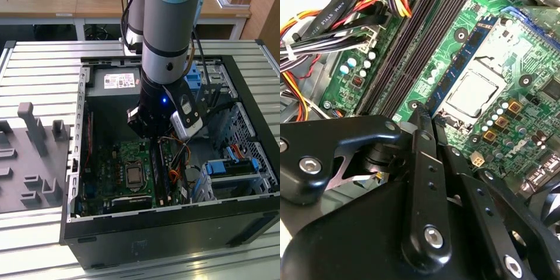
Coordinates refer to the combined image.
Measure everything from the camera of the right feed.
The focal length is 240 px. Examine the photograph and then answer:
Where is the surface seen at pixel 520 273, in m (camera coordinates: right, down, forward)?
(0.027, 0.036, 0.064)

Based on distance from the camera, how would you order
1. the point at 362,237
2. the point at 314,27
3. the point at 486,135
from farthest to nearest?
1. the point at 486,135
2. the point at 314,27
3. the point at 362,237

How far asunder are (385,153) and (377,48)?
0.394ft

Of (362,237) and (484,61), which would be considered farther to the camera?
(484,61)

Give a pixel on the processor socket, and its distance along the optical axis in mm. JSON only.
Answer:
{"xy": [472, 95], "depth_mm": 221}

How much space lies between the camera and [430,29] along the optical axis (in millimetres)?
192

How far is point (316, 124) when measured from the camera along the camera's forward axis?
0.287 ft

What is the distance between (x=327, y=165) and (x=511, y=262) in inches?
2.40

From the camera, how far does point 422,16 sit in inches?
7.30

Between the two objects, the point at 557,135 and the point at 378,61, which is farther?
the point at 557,135

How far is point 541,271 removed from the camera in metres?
0.08

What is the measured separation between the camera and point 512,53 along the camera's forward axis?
0.682 ft

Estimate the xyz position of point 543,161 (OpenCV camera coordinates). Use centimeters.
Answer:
(13.7, 2.3, 26.8)

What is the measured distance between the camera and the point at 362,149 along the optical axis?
0.348 ft

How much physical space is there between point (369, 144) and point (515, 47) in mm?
166

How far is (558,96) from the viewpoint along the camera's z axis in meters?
0.23

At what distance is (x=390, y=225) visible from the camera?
0.224 feet

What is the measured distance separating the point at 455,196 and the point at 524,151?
0.632 feet
